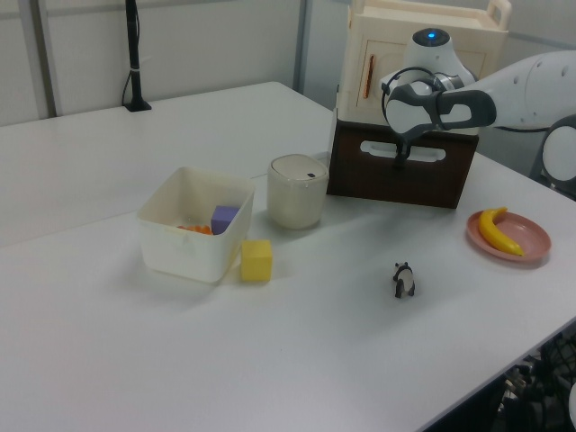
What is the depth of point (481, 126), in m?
0.872
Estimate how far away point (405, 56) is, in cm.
106.5
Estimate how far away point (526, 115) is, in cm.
81.1
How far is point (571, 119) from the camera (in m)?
0.678
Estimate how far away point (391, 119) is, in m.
1.024
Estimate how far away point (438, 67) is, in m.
1.025
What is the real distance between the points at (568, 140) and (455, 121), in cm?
25.2
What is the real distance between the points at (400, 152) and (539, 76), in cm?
46.5
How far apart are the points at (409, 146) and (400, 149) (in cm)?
4.8
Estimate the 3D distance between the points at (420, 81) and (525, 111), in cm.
25.1
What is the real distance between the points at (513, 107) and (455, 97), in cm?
9.6
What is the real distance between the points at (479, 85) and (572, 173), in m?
0.247
